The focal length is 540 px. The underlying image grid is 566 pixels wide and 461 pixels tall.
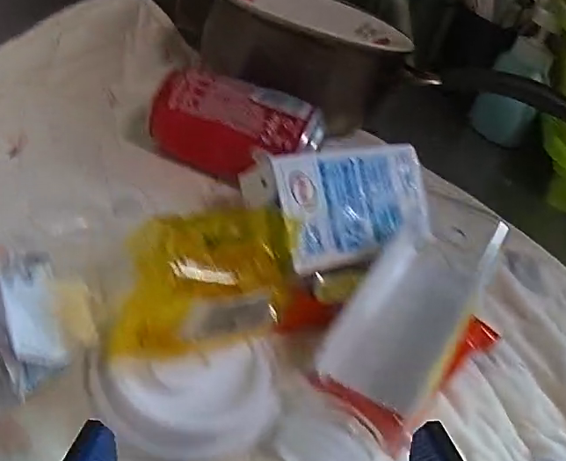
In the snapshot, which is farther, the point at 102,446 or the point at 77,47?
the point at 77,47

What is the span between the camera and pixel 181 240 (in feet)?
0.740

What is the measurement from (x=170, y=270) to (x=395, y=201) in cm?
16.3

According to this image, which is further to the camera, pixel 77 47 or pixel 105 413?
pixel 77 47

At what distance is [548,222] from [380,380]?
31.9cm

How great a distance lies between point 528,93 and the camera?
433mm

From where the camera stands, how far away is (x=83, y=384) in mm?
235

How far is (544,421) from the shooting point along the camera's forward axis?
280 millimetres

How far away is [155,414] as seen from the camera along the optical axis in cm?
21.5

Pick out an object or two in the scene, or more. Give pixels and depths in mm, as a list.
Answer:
- bottle (400, 322): 260 mm

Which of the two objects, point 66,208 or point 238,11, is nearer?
point 66,208

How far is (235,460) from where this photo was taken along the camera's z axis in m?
0.226

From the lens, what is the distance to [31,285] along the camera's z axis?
19.2 cm

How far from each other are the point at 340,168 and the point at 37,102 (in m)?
0.244

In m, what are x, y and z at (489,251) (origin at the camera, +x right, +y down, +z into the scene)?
(0.107, 0.009, 0.267)

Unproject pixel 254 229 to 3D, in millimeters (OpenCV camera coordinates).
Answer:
(-14, -1, 263)

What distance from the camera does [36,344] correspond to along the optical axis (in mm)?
173

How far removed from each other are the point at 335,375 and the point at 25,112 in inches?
11.77
